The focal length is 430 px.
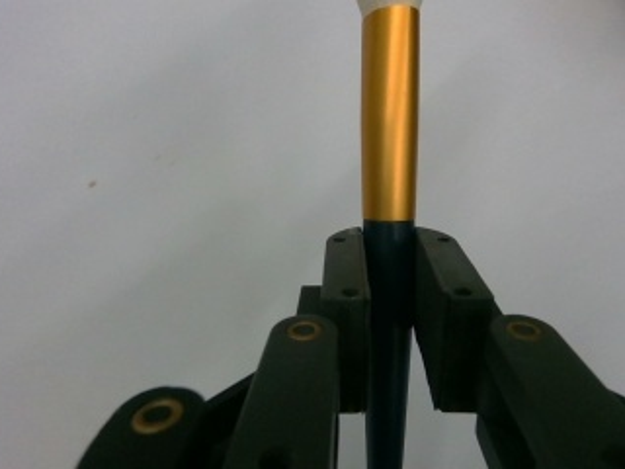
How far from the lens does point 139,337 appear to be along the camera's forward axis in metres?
0.170

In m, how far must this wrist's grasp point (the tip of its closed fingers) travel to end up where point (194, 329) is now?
0.093

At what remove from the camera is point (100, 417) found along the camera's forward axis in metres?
0.163

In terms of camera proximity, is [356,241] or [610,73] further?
[610,73]

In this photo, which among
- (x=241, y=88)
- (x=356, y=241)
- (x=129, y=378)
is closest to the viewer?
(x=356, y=241)

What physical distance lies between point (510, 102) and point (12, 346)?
234mm

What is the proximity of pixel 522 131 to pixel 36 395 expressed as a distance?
0.229 m

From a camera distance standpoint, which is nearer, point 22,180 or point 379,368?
point 379,368

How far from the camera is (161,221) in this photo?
18.1cm

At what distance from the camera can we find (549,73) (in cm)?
19.9

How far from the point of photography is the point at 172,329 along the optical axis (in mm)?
171

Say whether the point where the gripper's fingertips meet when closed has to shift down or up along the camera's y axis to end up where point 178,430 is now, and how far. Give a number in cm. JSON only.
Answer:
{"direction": "down", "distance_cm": 1.8}

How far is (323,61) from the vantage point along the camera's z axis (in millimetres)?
199

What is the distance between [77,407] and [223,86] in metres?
0.142

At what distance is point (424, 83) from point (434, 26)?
3.3 centimetres

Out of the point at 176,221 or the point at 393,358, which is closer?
the point at 393,358

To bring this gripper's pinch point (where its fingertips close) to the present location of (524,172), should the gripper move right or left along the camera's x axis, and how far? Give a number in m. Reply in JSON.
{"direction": "right", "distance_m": 0.077}

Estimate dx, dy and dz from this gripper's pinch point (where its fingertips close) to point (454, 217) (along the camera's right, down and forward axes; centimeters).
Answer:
(4.2, -1.5, 6.9)

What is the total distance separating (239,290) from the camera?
174mm

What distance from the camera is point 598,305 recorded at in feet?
0.565

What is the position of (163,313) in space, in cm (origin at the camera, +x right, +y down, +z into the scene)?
(-5.8, 3.1, 17.2)

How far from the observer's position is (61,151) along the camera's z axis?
18.8 cm

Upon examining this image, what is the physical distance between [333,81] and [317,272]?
0.090 meters

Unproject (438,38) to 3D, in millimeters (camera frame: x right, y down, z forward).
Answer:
(62, -97, 203)

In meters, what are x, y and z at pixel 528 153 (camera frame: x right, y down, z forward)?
(0.101, -0.038, 0.189)

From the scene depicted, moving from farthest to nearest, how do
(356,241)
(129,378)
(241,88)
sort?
(241,88) > (129,378) > (356,241)
